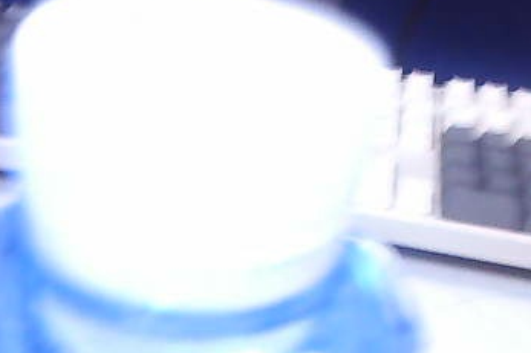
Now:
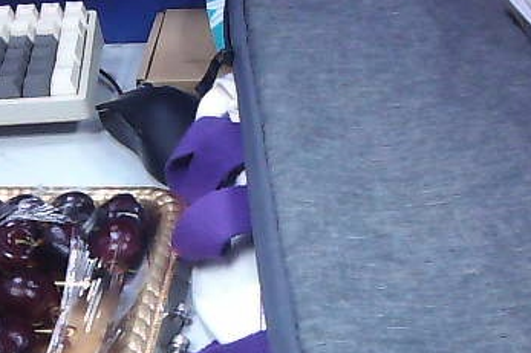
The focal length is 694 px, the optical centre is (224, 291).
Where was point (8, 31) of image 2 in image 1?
[482, 123]
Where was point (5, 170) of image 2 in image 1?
[480, 329]
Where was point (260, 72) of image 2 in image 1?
out of view
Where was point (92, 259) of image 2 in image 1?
out of view
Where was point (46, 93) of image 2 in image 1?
out of view
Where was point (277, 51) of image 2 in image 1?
out of view
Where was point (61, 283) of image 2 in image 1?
out of view
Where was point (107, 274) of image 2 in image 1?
out of view
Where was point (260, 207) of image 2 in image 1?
out of view
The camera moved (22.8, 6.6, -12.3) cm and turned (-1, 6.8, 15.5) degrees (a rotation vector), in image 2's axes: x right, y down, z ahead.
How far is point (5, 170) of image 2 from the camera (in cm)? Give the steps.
In image 1: (480, 329)
Lens distortion: small
Without the rotation = (480, 329) rotated by (1, -6.8, -15.5) degrees = (390, 259)
Parallax in x = 390 − 5 = 385 px
Pixels from centre = 390 − 224 = 166 px
Depth = (focal length × move right − pixels from centre × move ahead) / parallax = (694 × 22.8 − 166 × (-12.3)) / 385 = (15823.2 − (-2041.8)) / 385 = 17865 / 385 = 46.4 cm
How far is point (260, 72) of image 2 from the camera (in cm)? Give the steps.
In image 1: out of view, so can't triangulate
Depth by eye ≈ 34.9 cm
